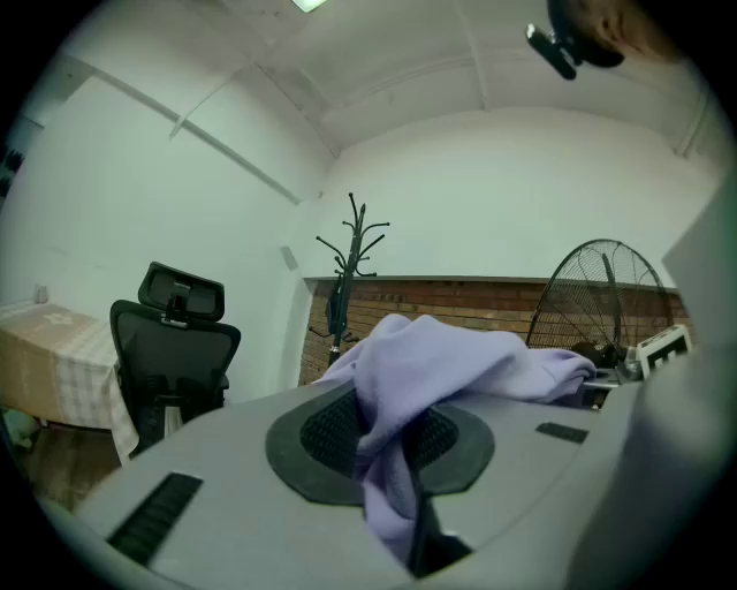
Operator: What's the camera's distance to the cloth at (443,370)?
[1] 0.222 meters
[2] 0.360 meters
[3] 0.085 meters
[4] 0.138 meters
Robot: [3]
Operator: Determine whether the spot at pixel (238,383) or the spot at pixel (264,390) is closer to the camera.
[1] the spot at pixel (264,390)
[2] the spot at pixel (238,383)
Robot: [2]
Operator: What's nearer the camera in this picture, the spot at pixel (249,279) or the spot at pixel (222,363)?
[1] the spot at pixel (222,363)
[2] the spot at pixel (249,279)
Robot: [1]
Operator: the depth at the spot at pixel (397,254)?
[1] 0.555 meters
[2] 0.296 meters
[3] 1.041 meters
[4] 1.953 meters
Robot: [3]
